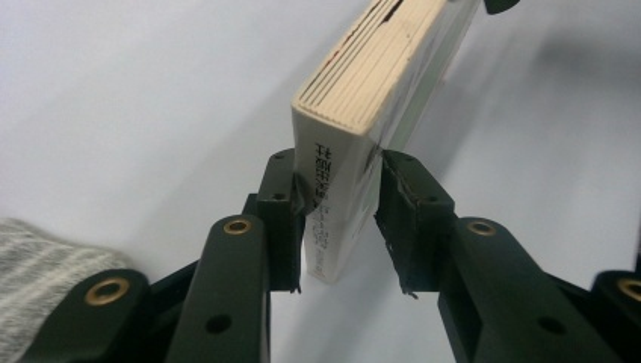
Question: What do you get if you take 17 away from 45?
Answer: Taking 17 away from 45 leaves 28.

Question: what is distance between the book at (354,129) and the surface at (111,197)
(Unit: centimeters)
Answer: 17.2 cm

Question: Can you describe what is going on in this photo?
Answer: A dark gripper has its two jaws on either side of what looks like a book with a pale spine and cream page edges. The surface around it is plain and whitish, and some grey striped fabric shows at the lower left.

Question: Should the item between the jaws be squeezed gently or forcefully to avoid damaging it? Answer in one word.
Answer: Gently

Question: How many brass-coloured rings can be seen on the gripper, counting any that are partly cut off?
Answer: Four rings

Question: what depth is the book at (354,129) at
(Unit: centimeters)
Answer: 7.2 cm

